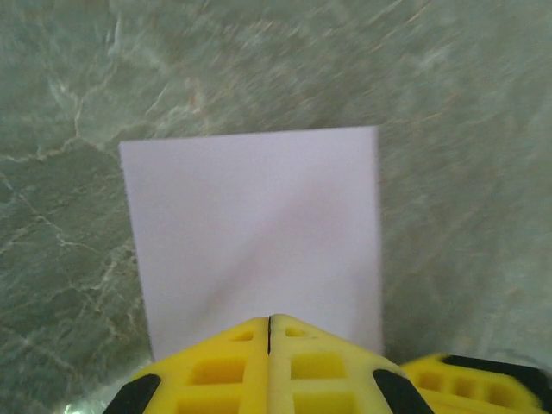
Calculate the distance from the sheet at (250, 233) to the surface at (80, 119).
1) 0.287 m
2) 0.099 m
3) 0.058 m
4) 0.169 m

3

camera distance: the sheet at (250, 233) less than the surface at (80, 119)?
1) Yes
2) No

2

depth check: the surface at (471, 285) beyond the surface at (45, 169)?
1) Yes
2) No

1

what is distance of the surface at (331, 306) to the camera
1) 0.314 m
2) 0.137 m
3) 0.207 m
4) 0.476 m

2

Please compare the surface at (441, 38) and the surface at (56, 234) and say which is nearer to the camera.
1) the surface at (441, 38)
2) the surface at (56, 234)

2

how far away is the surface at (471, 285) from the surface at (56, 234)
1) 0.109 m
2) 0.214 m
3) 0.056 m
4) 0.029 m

2

